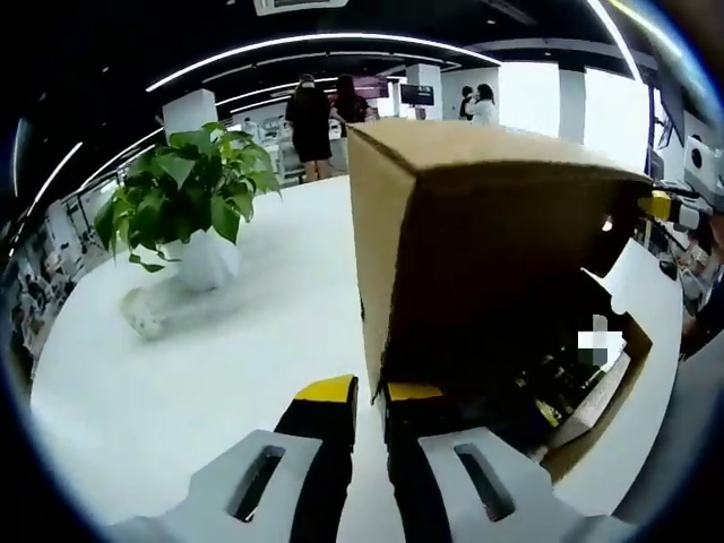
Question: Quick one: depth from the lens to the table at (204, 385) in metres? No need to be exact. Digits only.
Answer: 0.2

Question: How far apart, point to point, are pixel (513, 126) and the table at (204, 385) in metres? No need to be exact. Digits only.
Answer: 6.1

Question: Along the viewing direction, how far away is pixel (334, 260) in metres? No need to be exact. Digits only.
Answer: 0.4

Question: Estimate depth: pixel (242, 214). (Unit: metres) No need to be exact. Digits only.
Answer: 0.3

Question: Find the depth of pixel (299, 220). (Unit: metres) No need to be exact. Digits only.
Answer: 0.6

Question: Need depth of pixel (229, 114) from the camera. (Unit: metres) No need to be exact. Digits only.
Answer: 4.4

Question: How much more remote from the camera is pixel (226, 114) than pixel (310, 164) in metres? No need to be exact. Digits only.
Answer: 1.8

